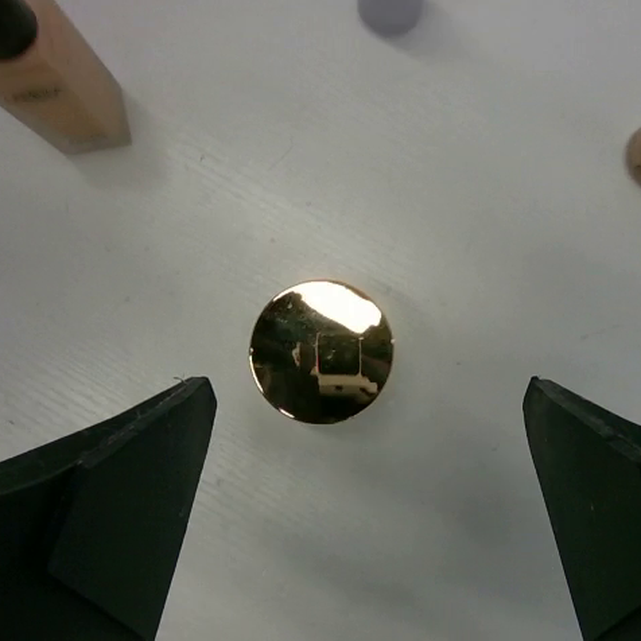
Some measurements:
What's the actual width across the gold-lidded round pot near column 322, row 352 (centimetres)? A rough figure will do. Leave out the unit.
5
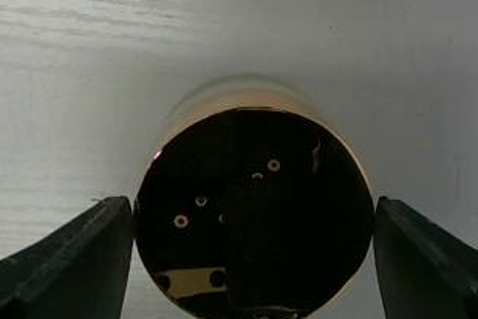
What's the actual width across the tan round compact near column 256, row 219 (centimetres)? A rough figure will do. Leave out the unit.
5
